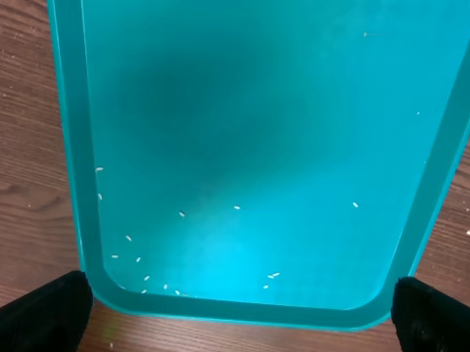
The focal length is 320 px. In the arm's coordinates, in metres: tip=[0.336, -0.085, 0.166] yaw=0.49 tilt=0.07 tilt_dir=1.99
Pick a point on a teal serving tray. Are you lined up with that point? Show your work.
Teal serving tray: at (242, 116)
Where the gripper would land: (241, 139)
Offset right in the picture ≈ 0.000 m
Offset up in the picture ≈ 0.018 m
Picture right, in the arm's axes = (cos(yaw), sin(yaw)) = (cos(0.49), sin(0.49)) = (0.882, 0.471)
Picture up, in the arm's axes = (-sin(yaw), cos(yaw)) = (-0.471, 0.882)
Move = offset right × picture right + offset up × picture up = 0.000 × (0.882, 0.471) + 0.018 × (-0.471, 0.882) = (-0.008, 0.016) m
Goal = tip + move = (0.336, -0.085) + (-0.008, 0.016) = (0.328, -0.069) m
Distance to move = √((-0.008)² + 0.016²) = 0.018 m
Lined up (within 0.02 m)? 0.018 < 0.02, so yes
